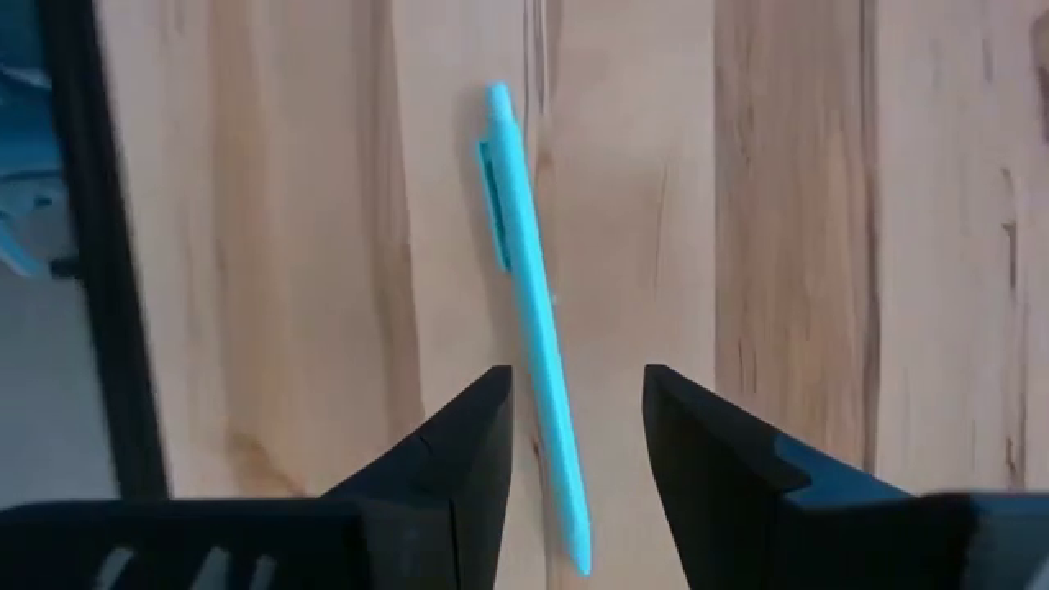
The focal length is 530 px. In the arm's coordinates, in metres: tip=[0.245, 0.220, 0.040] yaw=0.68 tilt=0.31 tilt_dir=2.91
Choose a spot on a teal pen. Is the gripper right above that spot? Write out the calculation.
Teal pen: pixel (533, 312)
Spot straight below the gripper: (601, 341)
Offset right in the image ≈ -0.019 m
Offset up in the image ≈ 0.009 m
Image right, in the arm's axes = (cos(yaw), sin(yaw)) = (cos(0.68), sin(0.68)) = (0.778, 0.629)
Image up, in the arm's axes = (-sin(yaw), cos(yaw)) = (-0.629, 0.778)
Move = offset right × image right + offset up × image up = -0.019 × (0.778, 0.629) + 0.009 × (-0.629, 0.778) = (-0.020, -0.005) m
New position = tip + move = (0.245, 0.220) + (-0.020, -0.005) = (0.225, 0.215) m
Distance to move = √((-0.020)² + (-0.005)²) = 0.021 m
Lined up (within 0.02 m)? 0.021 ≥ 0.02, so no
